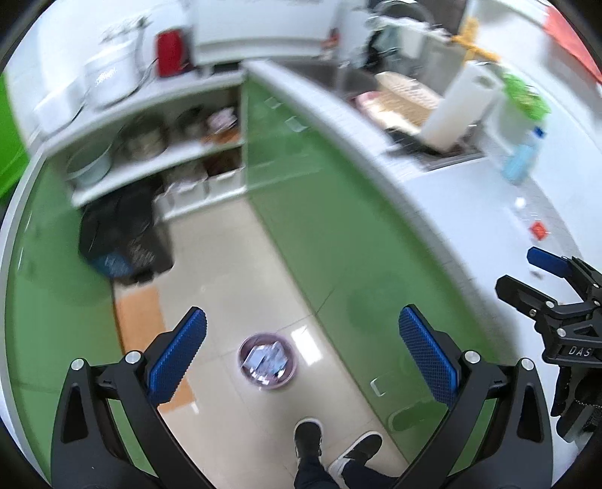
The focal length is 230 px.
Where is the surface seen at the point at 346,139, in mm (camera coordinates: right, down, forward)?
(87, -194, 394)

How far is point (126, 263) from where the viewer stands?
2.747 ft

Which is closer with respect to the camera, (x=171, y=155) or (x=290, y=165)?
(x=290, y=165)

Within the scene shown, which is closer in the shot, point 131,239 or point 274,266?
point 131,239

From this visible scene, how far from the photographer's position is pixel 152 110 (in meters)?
0.86

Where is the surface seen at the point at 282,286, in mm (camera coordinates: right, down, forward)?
(-87, 207, 1105)

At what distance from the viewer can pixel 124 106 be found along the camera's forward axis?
1.805ft

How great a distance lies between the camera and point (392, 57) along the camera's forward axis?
0.61m

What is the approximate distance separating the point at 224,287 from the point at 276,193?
1.707 ft

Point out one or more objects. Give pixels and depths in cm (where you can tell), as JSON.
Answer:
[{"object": "blue bottle", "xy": [520, 158]}, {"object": "pale floor tiles", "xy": [226, 263], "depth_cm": 113.1}, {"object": "small purple bin", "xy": [267, 362], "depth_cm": 82.4}]

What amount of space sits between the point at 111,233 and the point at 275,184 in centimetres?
71.6

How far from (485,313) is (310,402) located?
84.5cm

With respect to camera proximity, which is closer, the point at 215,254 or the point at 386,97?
the point at 386,97

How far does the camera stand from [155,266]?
0.98 metres

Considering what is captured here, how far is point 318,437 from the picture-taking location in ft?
2.27

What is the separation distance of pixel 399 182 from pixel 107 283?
1.32 metres

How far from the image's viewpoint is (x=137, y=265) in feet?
2.93

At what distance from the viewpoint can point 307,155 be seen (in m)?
0.56
